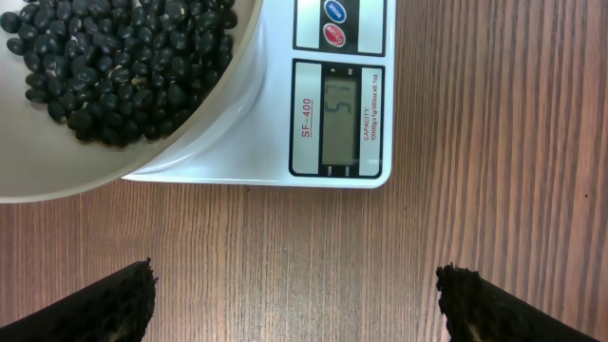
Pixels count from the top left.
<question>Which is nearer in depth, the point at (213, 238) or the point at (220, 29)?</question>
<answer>the point at (220, 29)</answer>
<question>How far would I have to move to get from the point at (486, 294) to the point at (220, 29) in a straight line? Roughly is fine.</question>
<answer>approximately 15 centimeters</answer>
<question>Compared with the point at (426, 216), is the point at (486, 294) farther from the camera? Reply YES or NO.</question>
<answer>NO</answer>
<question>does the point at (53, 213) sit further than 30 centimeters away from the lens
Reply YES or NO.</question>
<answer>NO</answer>
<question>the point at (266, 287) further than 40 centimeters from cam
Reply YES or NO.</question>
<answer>NO</answer>
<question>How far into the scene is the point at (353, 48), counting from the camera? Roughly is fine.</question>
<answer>approximately 18 centimeters</answer>
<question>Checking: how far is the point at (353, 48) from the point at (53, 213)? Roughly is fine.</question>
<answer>approximately 22 centimeters</answer>
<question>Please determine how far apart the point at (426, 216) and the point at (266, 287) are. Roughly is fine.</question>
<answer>approximately 11 centimeters</answer>
